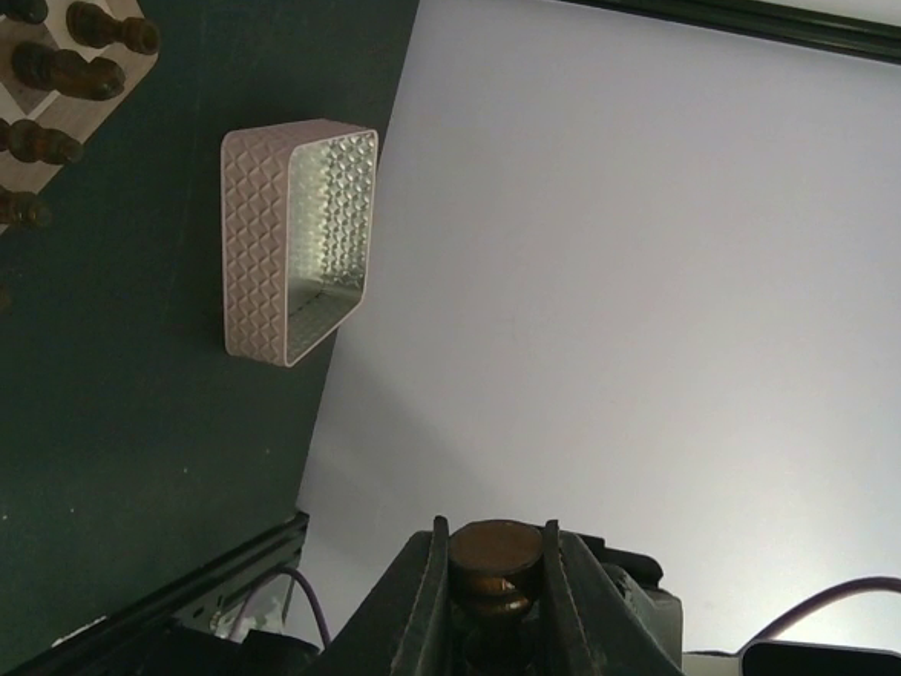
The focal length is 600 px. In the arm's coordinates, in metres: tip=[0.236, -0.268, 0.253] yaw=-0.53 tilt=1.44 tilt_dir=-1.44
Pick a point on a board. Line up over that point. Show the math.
Board: at (55, 111)
Going straight down, the gripper lands: left of the picture
Offset right in the picture ~ 0.119 m
Offset up in the picture ~ -0.114 m
Picture right, in the arm's axes = (cos(yaw), sin(yaw)) = (cos(-0.53), sin(-0.53)) = (0.863, -0.506)
Picture up, in the arm's axes = (-sin(yaw), cos(yaw)) = (0.506, 0.863)
Move = offset right * picture right + offset up * picture up = 0.119 * (0.863, -0.506) + (-0.114) * (0.506, 0.863) = (0.045, -0.159) m
Target = tip + move = (0.236, -0.268) + (0.045, -0.159) = (0.281, -0.427) m
Distance to move = sqrt(0.045**2 + (-0.159)**2) = 0.165 m
Already lined up (within 0.02 m)? 0.165 >= 0.02, so no
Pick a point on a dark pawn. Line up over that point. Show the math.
Dark pawn: at (28, 141)
Going straight down, the gripper lands: left of the picture
Offset right in the picture ~ 0.089 m
Offset up in the picture ~ -0.080 m
Picture right, in the arm's axes = (cos(yaw), sin(yaw)) = (cos(-0.53), sin(-0.53)) = (0.863, -0.506)
Picture up, in the arm's axes = (-sin(yaw), cos(yaw)) = (0.506, 0.863)
Move = offset right * picture right + offset up * picture up = 0.089 * (0.863, -0.506) + (-0.080) * (0.506, 0.863) = (0.036, -0.114) m
Target = tip + move = (0.236, -0.268) + (0.036, -0.114) = (0.272, -0.382) m
Distance to move = sqrt(0.036**2 + (-0.114)**2) = 0.120 m
Already lined up (within 0.02 m)? 0.120 >= 0.02, so no
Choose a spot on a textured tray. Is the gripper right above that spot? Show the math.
Textured tray: at (270, 318)
Going straight down, the gripper lands: left of the picture
Offset right in the picture ~ 0.094 m
Offset up in the picture ~ -0.326 m
Picture right, in the arm's axes = (cos(yaw), sin(yaw)) = (cos(-0.53), sin(-0.53)) = (0.863, -0.506)
Picture up, in the arm's axes = (-sin(yaw), cos(yaw)) = (0.506, 0.863)
Move = offset right * picture right + offset up * picture up = 0.094 * (0.863, -0.506) + (-0.326) * (0.506, 0.863) = (-0.084, -0.329) m
Target = tip + move = (0.236, -0.268) + (-0.084, -0.329) = (0.152, -0.597) m
Distance to move = sqrt((-0.084)**2 + (-0.329)**2) = 0.340 m
Lined up (within 0.02 m)? 0.340 >= 0.02, so no
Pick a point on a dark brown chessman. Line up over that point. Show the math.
Dark brown chessman: at (94, 26)
Going straight down, the gripper lands: left of the picture
Offset right in the picture ~ 0.154 m
Offset up in the picture ~ -0.105 m
Picture right, in the arm's axes = (cos(yaw), sin(yaw)) = (cos(-0.53), sin(-0.53)) = (0.863, -0.506)
Picture up, in the arm's axes = (-sin(yaw), cos(yaw)) = (0.506, 0.863)
Move = offset right * picture right + offset up * picture up = 0.154 * (0.863, -0.506) + (-0.105) * (0.506, 0.863) = (0.080, -0.169) m
Target = tip + move = (0.236, -0.268) + (0.080, -0.169) = (0.316, -0.437) m
Distance to move = sqrt(0.080**2 + (-0.169)**2) = 0.187 m
Already lined up (within 0.02 m)? 0.187 >= 0.02, so no
